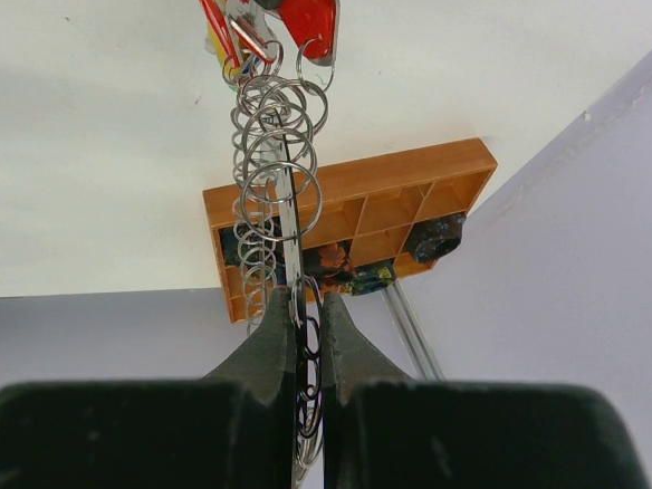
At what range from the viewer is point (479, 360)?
74.4cm

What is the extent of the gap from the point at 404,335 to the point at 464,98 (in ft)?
1.656

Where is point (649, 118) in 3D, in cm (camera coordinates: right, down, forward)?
(39.9, -15.5, 54.2)

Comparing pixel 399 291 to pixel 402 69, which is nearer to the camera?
pixel 402 69

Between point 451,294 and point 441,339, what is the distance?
90mm

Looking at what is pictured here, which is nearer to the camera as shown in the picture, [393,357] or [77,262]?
[77,262]

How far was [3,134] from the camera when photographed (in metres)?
0.333

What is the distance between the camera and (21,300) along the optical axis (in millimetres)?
567

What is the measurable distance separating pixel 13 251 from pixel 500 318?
26.55 inches

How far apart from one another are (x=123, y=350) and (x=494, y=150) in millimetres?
574

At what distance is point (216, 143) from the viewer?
415 millimetres

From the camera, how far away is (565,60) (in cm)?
48.6

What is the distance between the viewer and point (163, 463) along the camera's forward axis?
0.030 meters

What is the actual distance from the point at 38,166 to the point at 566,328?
672mm

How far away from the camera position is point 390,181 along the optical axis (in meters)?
0.495

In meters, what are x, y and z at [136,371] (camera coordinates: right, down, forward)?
(-0.257, 0.172, 0.583)

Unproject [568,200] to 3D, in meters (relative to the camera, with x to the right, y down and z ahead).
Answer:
(0.345, -0.063, 0.622)

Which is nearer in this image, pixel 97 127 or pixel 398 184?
pixel 97 127

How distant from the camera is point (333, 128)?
1.484 feet

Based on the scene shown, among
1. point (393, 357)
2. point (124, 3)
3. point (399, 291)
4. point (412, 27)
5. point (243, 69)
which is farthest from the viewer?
point (399, 291)

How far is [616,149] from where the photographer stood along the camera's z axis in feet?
1.876

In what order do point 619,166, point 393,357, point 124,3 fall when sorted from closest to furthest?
point 124,3 → point 619,166 → point 393,357

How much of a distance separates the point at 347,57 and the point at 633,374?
0.526 meters
